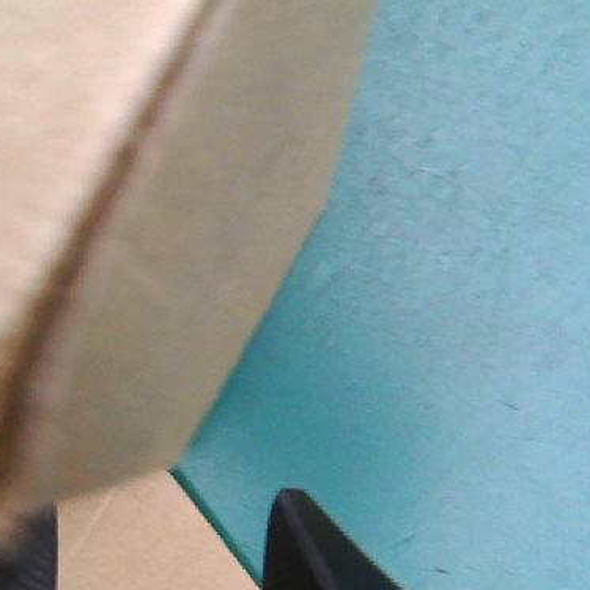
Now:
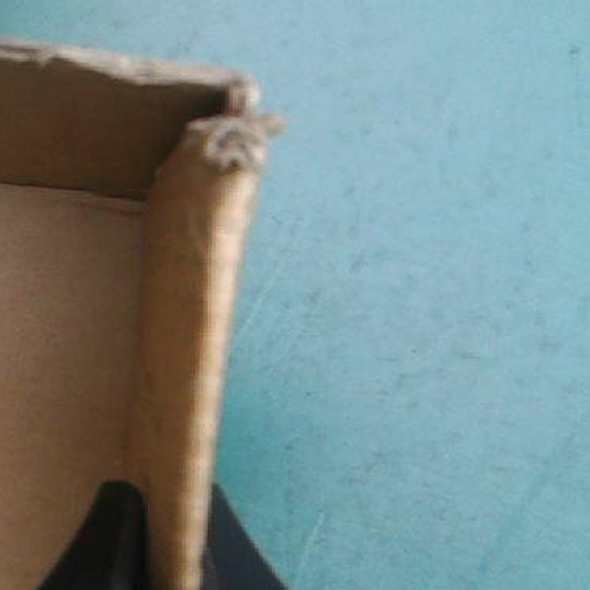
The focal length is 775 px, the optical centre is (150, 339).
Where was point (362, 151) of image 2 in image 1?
out of view
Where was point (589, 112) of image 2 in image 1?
out of view
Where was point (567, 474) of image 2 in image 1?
out of view
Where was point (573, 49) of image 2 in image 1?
out of view
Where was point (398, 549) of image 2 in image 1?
out of view
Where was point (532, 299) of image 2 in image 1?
out of view
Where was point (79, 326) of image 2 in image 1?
out of view
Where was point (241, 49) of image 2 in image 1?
out of view
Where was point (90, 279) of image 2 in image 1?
out of view
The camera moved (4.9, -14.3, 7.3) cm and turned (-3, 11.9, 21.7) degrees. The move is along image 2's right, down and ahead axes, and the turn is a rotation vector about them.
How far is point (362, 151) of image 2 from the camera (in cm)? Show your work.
In image 1: out of view, so can't triangulate
Estimated depth ~ 16.6 cm
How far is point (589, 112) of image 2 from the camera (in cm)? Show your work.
In image 1: out of view, so can't triangulate
Estimated depth ~ 16.6 cm
